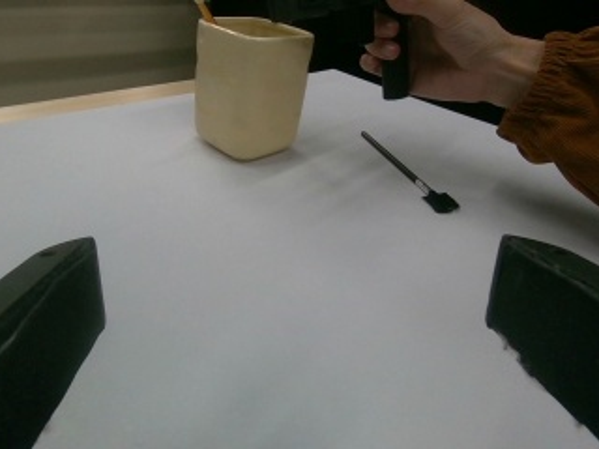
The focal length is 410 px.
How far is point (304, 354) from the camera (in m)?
0.211
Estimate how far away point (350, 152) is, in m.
0.428
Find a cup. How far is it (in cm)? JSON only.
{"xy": [253, 51], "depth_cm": 31.6}
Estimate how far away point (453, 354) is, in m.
0.223
